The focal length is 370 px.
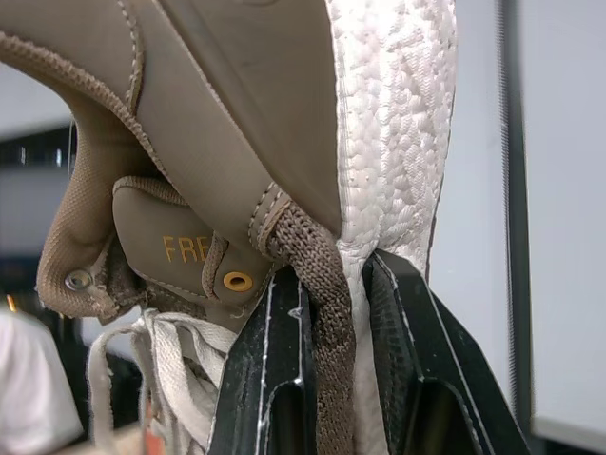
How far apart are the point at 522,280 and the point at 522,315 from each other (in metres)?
0.060

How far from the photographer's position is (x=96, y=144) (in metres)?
0.093

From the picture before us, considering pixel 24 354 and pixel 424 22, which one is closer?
pixel 424 22

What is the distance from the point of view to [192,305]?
0.373 ft

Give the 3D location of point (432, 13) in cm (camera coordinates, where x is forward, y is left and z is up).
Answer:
(9.1, -3.2, 5.3)

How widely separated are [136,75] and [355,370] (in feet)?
0.266

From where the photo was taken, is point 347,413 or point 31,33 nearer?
point 31,33

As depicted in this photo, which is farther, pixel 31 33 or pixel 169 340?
pixel 169 340

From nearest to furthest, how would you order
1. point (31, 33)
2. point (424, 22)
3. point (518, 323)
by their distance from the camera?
point (31, 33) → point (424, 22) → point (518, 323)

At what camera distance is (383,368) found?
77mm

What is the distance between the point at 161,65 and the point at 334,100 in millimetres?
35

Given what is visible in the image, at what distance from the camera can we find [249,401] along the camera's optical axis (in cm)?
6.0

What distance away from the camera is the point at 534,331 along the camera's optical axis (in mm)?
617

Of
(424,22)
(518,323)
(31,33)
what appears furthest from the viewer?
(518,323)

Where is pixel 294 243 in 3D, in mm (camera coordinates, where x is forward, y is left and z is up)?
(78, 2, -3)

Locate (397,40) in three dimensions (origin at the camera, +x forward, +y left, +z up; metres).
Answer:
(0.087, -0.022, 0.044)

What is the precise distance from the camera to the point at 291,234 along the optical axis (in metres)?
0.078

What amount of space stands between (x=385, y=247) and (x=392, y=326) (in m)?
0.029

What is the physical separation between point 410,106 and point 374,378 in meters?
0.069

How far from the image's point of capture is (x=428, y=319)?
0.070m

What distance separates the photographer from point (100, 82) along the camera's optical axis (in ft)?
0.223

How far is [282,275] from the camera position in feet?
0.256
